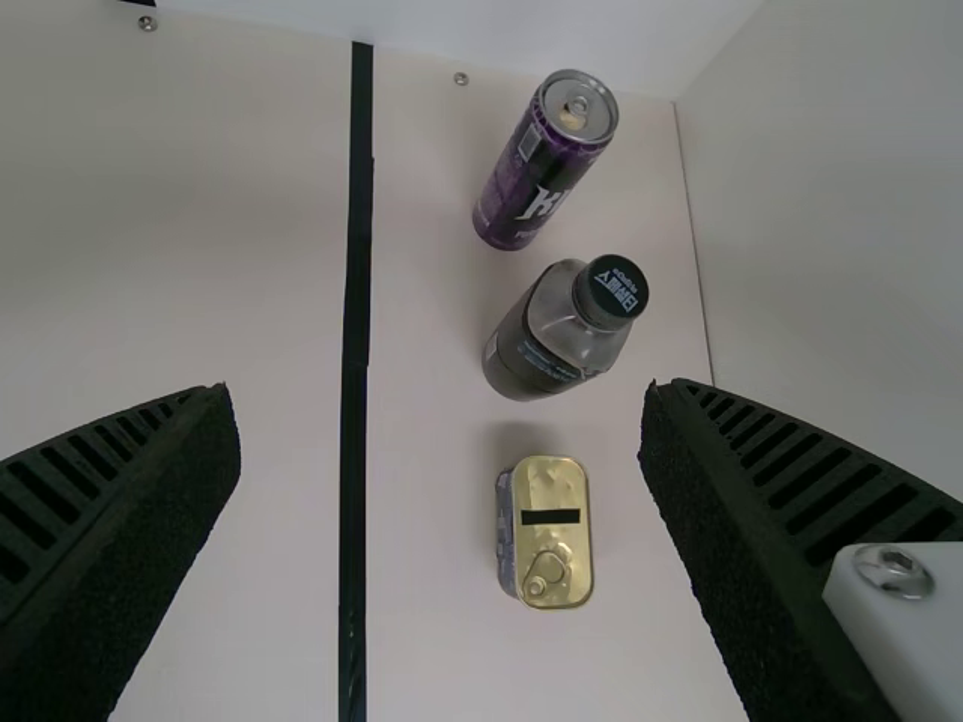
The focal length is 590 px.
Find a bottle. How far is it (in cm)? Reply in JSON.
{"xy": [563, 334], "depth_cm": 34.8}
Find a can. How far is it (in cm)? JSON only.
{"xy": [566, 127], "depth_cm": 36.4}
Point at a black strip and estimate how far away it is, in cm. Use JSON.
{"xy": [352, 673], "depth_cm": 38.3}
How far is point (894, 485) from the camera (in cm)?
7.2
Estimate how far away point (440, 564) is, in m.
0.417
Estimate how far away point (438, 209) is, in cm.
49.3
